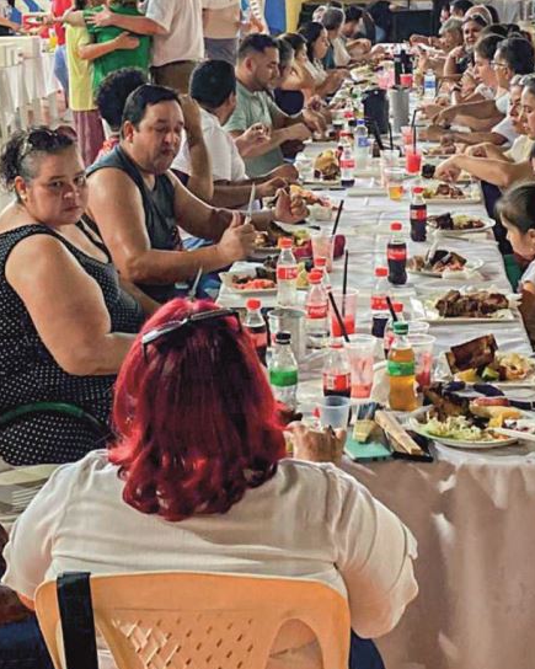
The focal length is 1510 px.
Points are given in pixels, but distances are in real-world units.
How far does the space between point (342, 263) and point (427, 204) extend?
1.09 m

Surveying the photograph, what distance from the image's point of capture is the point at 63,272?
125 inches

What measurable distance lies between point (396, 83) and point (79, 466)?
759 cm

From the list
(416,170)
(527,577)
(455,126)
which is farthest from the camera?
(455,126)

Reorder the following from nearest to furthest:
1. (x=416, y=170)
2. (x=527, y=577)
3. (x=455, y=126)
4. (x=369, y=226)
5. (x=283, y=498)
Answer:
1. (x=283, y=498)
2. (x=527, y=577)
3. (x=369, y=226)
4. (x=416, y=170)
5. (x=455, y=126)

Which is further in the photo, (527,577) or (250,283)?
(250,283)

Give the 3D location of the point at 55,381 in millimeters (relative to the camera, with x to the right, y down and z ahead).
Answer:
(-461, 103, 3293)

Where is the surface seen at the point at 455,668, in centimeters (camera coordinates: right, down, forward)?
(31, 55, 247)

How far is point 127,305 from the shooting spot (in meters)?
3.59

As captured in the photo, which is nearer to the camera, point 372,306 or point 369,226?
point 372,306

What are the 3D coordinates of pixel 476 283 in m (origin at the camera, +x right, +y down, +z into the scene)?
(0.53, -0.13, 3.87)

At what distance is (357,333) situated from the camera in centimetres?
341

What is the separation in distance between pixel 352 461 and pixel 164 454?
733 mm

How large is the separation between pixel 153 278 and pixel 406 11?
15486 millimetres

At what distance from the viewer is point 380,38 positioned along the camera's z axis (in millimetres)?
16605

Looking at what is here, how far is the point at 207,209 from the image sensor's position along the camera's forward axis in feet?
15.4

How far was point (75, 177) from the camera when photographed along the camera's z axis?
3.23 meters

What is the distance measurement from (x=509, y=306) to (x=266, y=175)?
2.64 meters

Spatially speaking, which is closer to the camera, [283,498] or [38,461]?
[283,498]

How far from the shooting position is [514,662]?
246cm

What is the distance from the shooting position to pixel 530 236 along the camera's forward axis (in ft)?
12.9

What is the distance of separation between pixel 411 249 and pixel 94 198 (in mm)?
937

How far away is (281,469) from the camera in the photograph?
6.11ft
